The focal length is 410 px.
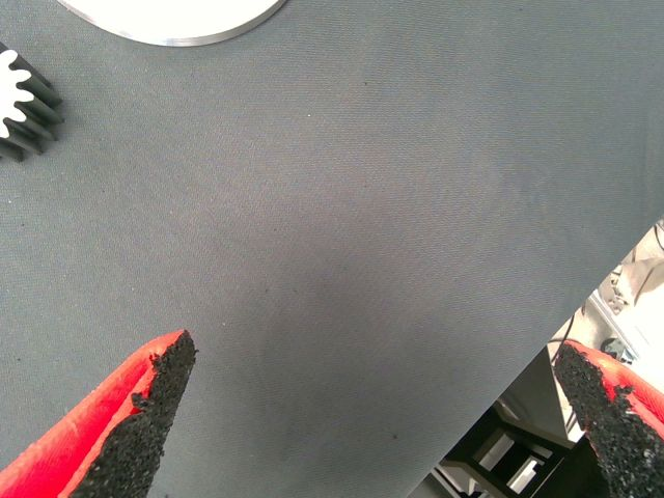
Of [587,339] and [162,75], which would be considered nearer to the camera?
[162,75]

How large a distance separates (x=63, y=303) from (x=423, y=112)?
18.8cm

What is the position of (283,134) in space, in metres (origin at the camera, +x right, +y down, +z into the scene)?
(-0.026, -0.056, 0.189)

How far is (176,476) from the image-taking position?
0.177m

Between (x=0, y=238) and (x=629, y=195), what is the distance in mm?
319

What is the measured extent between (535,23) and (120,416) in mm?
264

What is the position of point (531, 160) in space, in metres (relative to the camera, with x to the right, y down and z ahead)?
(0.106, -0.051, 0.221)

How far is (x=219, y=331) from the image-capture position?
0.181 meters

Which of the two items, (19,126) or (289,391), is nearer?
(19,126)

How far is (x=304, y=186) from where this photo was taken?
19.1 centimetres

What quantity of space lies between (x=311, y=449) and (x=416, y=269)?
101 millimetres

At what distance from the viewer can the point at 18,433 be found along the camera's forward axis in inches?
6.42

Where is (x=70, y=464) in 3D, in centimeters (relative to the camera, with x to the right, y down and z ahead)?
(-4.1, 3.3, 6.1)

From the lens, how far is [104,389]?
0.074m

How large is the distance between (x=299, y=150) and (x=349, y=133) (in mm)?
26

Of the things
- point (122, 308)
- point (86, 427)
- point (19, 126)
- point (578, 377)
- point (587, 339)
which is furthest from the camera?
point (587, 339)

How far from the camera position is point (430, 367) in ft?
0.673

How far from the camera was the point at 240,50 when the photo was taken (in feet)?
0.605

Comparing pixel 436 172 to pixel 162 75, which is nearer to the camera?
pixel 162 75

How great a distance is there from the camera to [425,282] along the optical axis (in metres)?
0.205

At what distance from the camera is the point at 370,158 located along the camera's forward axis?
0.199 m

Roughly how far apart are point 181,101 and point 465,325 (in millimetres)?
175

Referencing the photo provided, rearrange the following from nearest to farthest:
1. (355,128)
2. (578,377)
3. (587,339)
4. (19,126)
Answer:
(578,377)
(19,126)
(355,128)
(587,339)
